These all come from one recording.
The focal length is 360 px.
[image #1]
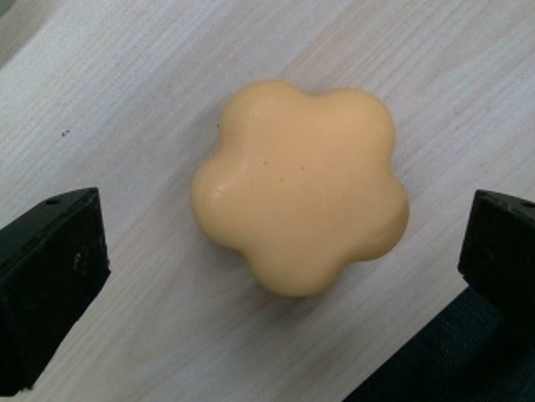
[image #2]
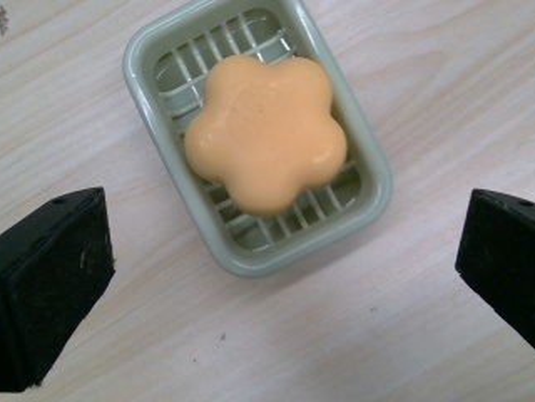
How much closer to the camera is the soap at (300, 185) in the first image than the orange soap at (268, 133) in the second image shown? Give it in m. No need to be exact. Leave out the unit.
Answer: 0.04
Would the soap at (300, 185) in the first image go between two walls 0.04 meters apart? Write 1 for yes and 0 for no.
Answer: 0
